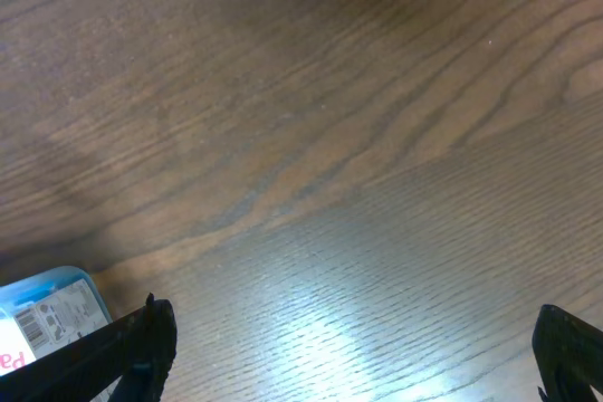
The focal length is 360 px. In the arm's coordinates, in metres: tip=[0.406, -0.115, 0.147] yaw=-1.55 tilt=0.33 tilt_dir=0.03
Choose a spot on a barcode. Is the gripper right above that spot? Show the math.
Barcode: at (26, 318)
Where the gripper would land: (356, 227)
Error right in the image ~ -0.189 m
Error up in the image ~ -0.046 m
Image right, in the arm's axes = (cos(yaw), sin(yaw)) = (cos(-1.55), sin(-1.55)) = (0.021, -1.000)
Image up, in the arm's axes = (-sin(yaw), cos(yaw)) = (1.000, 0.021)
Move = error right * image right + error up * image up = -0.189 * (0.021, -1.000) + (-0.046) * (1.000, 0.021) = (-0.050, 0.188) m
New position = tip + move = (0.406, -0.115) + (-0.050, 0.188) = (0.356, 0.073) m
Length of the move = sqrt((-0.050)**2 + 0.188**2) = 0.195 m
Lined up (within 0.02 m)? 0.195 >= 0.02, so no
